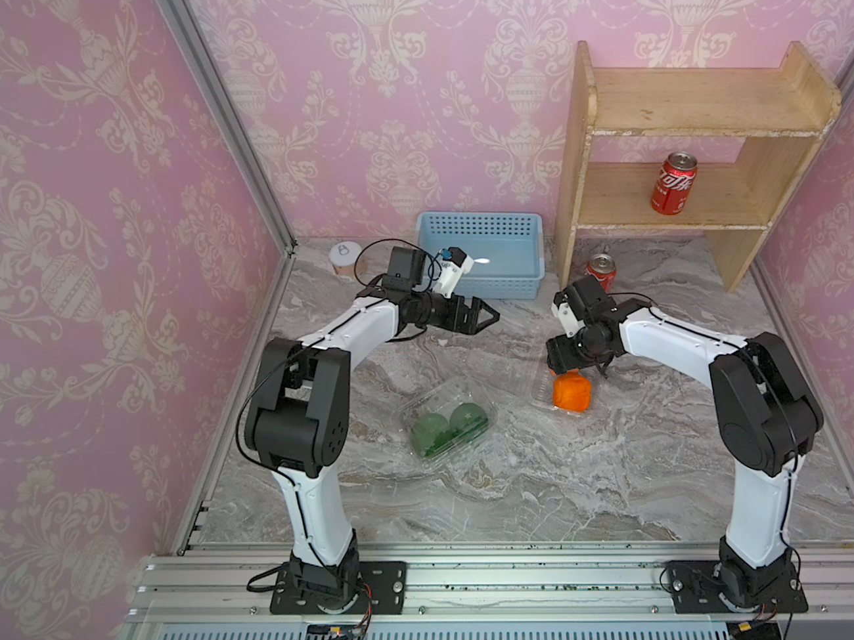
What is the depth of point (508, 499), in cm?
84.3
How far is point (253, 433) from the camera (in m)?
0.520
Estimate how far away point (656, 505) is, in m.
0.839
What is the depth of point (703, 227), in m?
0.964
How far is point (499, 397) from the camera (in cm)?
95.9
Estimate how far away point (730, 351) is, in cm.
55.0
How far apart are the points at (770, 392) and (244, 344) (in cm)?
102.5
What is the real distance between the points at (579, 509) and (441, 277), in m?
0.463
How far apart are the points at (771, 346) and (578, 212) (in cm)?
47.5
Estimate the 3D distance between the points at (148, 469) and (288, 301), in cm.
42.7
